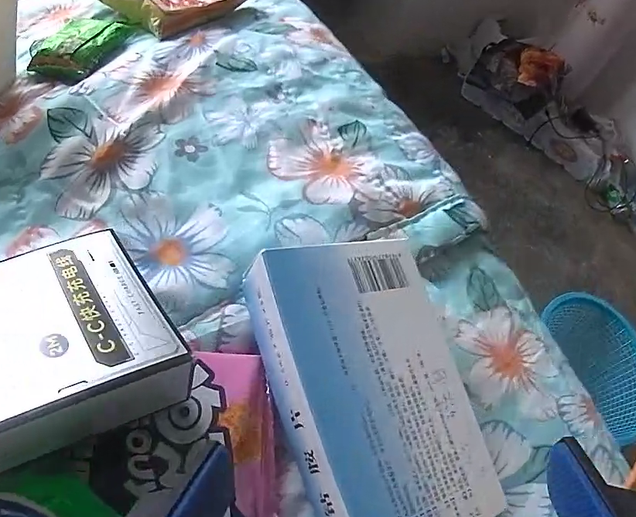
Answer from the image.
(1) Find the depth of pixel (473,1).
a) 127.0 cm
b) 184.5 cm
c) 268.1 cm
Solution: a
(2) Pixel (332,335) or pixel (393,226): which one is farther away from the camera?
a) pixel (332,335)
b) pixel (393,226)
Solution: b
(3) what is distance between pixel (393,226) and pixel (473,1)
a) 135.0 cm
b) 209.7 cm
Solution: a
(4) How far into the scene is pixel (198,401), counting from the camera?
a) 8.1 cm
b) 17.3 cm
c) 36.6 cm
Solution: b
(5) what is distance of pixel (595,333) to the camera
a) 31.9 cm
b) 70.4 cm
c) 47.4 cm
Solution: b
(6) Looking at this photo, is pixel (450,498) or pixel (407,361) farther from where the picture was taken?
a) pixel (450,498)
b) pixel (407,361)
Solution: b
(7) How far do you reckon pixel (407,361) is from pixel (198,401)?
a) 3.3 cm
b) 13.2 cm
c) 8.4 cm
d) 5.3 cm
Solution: c
